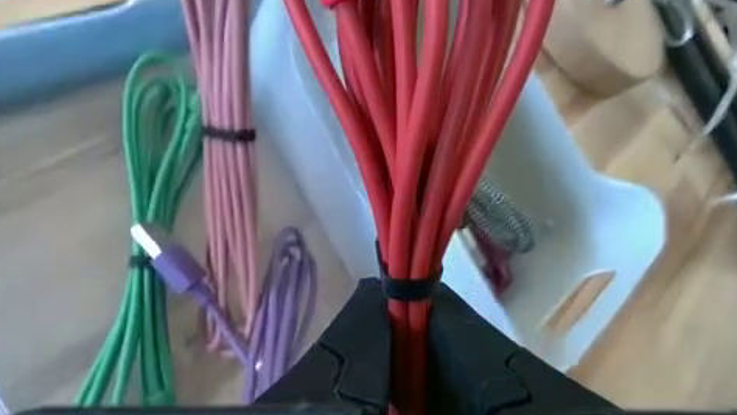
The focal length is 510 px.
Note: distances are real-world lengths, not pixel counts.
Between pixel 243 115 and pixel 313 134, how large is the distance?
0.05 meters

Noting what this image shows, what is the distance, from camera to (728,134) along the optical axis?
0.53 metres

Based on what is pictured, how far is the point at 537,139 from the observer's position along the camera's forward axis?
28.3 centimetres

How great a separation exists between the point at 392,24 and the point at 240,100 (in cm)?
8.7

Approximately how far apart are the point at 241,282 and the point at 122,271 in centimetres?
5.2

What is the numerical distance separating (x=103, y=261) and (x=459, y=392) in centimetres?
15.9

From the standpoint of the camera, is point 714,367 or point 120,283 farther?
point 714,367

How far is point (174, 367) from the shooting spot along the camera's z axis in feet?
0.61

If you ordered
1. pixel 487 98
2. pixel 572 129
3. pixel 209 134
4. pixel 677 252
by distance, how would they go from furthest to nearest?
pixel 677 252, pixel 572 129, pixel 209 134, pixel 487 98

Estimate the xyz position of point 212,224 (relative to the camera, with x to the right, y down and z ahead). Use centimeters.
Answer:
(-5.2, 0.6, 16.5)

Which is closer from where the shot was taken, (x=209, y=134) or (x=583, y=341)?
(x=209, y=134)

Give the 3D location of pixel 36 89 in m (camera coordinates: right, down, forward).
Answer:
(-0.118, -0.042, 0.177)

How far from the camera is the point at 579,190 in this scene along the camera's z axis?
276 millimetres

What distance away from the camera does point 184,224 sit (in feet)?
0.66

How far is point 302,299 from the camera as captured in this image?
0.22 metres

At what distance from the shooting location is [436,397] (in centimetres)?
7.9

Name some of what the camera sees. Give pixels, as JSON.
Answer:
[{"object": "green cable", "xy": [137, 278]}, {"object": "purple cable", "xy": [271, 300]}, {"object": "pink cable", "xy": [223, 145]}]

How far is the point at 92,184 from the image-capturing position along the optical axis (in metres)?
0.19
